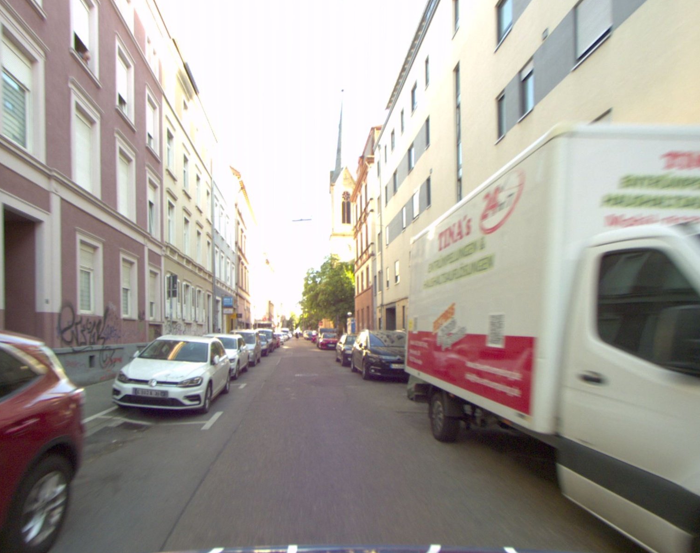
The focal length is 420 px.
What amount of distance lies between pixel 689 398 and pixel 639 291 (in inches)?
46.6

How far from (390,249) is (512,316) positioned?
25.6 metres

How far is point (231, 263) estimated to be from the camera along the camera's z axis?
34480 mm

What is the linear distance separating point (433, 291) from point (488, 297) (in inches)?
70.4

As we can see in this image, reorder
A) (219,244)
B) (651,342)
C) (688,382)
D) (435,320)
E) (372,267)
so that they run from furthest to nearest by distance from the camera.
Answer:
(372,267)
(219,244)
(435,320)
(651,342)
(688,382)

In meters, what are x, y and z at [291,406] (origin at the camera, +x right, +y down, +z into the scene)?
(-1.31, 2.86, 8.92)

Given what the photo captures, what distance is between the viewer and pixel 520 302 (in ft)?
12.6

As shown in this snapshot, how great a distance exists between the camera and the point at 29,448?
2.38 meters

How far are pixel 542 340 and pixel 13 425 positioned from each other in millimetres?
3789

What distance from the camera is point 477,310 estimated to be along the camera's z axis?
15.4ft

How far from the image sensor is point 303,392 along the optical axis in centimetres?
1088

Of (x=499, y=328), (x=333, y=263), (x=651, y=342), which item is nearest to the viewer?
(x=651, y=342)

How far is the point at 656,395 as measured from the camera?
99.0 inches

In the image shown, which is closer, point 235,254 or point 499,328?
point 499,328

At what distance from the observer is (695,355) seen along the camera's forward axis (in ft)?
7.30

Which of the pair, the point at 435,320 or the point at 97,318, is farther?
the point at 97,318

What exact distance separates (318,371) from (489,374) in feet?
41.2

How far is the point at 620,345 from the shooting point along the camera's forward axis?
9.93ft

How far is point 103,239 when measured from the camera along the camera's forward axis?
1174 centimetres

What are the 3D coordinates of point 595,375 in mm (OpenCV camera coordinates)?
(1574, 662, 2933)

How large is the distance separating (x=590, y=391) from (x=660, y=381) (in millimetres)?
497

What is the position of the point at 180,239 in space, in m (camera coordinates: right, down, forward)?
(-8.31, -1.78, 19.96)

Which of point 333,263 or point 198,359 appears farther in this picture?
point 333,263
